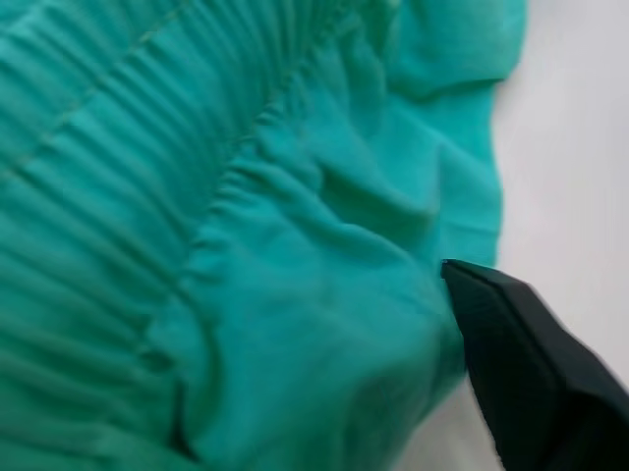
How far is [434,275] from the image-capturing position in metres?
0.09

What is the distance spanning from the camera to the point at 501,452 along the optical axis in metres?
0.07

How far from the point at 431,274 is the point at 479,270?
0.40 inches

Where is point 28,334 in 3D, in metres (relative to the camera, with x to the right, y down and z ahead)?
(-0.073, 0.025, 0.099)

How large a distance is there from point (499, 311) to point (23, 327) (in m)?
0.11

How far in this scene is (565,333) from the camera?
2.83 inches

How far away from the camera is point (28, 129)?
10.1cm

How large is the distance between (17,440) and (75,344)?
0.02 metres

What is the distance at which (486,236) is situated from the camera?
0.11 metres

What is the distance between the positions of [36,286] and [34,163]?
33 mm

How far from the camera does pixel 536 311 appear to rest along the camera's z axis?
7.4 centimetres

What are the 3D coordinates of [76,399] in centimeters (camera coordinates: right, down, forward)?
(-6.5, 4.5, 10.5)

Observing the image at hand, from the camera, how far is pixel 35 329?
10.0 cm

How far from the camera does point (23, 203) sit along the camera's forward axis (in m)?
0.10

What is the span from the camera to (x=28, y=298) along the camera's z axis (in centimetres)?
9.9

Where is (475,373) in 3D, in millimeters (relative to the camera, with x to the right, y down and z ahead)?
(35, 29, 82)

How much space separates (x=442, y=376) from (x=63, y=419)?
100 millimetres
